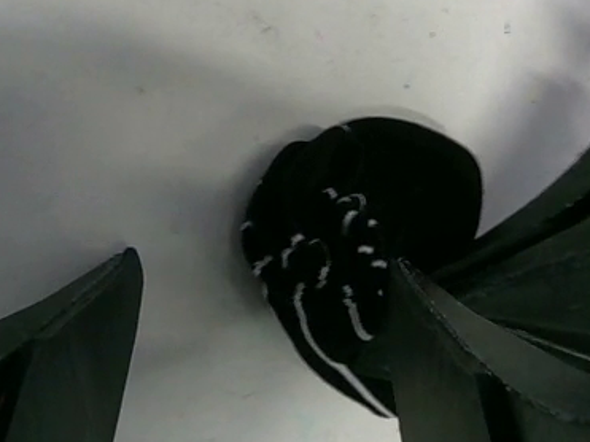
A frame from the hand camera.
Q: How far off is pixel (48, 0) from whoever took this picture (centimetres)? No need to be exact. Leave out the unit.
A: 12
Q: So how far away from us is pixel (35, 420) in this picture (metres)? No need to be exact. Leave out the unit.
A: 0.09
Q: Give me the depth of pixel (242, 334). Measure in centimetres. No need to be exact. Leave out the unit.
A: 18
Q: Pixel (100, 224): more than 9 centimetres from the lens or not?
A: Yep.
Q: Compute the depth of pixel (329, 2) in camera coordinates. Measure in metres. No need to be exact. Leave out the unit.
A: 0.16
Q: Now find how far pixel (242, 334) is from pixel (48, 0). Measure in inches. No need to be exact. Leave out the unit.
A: 4
